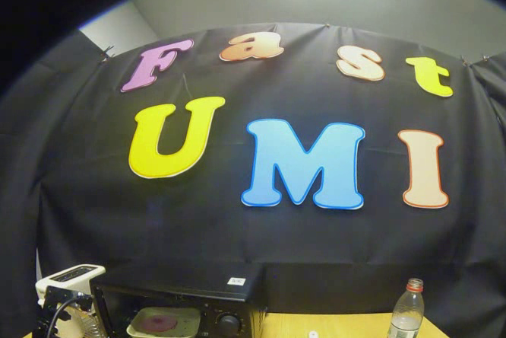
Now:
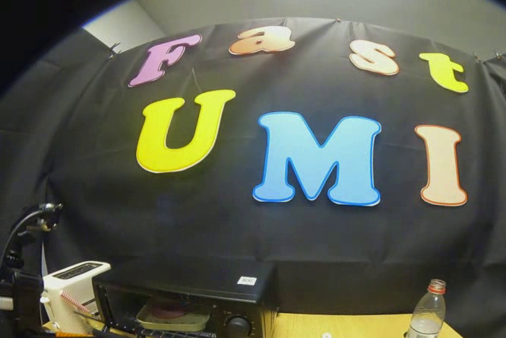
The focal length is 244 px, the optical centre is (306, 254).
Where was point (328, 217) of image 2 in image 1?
[313, 220]
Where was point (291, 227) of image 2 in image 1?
[278, 231]
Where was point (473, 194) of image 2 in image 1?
[455, 196]
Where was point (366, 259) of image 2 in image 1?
[350, 261]
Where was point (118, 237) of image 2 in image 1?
[112, 241]
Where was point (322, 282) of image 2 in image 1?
[308, 283]
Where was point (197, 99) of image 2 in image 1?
[188, 105]
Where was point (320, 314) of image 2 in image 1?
[307, 313]
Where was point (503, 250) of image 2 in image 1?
[485, 250]
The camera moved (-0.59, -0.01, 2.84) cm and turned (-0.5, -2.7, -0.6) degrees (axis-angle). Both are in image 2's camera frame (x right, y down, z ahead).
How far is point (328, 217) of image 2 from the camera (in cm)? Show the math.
Same point in image 1: (313, 220)
Lens distortion: too large to triangulate
Estimated depth: about 62.9 cm
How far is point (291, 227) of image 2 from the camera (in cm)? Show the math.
Same point in image 1: (278, 231)
Lens distortion: small
With the camera's turn undone = (278, 231) rotated by (0.5, 2.7, 0.6) degrees = (290, 229)
Disparity in y = 229 - 227 = 2 px, too small to triangulate
Estimated depth: about 63.0 cm
